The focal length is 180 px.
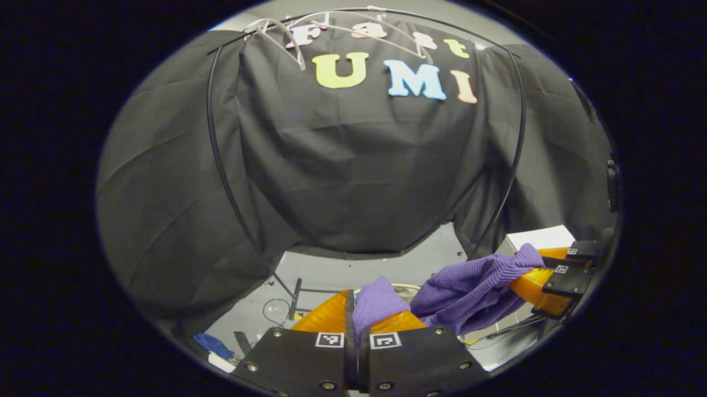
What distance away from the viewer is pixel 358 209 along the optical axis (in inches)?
38.86

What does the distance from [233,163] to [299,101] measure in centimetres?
54.8

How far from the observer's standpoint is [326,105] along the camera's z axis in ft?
2.47

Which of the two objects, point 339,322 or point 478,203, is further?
point 478,203

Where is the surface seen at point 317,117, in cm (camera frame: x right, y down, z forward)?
(-17.8, -47.4, 78.7)

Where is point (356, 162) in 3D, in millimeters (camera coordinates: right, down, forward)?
(19, -217, 862)

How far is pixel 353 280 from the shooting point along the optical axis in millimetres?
929

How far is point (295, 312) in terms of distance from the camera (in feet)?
2.54

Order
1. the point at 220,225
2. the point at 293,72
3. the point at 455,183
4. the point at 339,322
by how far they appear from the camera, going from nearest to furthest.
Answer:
the point at 339,322 → the point at 293,72 → the point at 220,225 → the point at 455,183

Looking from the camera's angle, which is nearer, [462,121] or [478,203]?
[462,121]

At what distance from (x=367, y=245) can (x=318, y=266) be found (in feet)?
1.14

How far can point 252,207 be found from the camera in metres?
0.99

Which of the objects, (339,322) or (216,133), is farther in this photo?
(216,133)

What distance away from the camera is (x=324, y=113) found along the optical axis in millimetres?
775

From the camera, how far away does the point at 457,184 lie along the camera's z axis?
36.94 inches

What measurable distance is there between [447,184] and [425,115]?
18.15 inches

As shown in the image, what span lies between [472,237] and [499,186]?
17.59 inches

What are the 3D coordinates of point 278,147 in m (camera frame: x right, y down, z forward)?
(-0.403, -0.326, 0.855)

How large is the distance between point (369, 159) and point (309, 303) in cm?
95.8

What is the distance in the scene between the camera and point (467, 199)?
1024mm

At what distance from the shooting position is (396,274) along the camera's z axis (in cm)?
93.8

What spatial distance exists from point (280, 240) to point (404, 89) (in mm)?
1297

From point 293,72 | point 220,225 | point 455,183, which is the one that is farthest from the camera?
point 455,183
